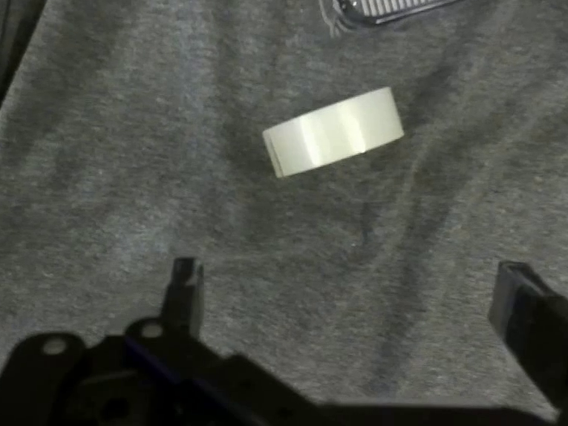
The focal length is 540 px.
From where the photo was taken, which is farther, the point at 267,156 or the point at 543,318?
the point at 267,156

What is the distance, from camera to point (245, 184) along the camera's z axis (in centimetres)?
24.3

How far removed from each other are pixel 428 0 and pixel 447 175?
0.077 m

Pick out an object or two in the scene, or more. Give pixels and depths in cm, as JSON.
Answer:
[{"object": "white tape roll", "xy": [334, 133], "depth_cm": 21.2}]

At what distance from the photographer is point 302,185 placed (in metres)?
0.245

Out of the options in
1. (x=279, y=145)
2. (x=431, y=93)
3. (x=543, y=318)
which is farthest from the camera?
(x=431, y=93)

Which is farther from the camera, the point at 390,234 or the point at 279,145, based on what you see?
the point at 390,234

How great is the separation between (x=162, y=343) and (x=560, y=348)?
0.093 metres

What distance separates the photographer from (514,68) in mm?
253

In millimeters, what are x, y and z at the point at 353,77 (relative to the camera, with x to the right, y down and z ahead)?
(30, -60, 243)

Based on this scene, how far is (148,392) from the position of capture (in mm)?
108

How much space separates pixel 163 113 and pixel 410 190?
0.116 meters

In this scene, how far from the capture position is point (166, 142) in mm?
235

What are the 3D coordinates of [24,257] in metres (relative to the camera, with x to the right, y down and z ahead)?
(-0.114, 0.019, 0.233)

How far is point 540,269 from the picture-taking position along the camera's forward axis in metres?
0.265

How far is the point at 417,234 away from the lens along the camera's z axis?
255 mm

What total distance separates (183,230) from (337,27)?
0.366ft

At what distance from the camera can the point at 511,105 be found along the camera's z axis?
0.834 feet
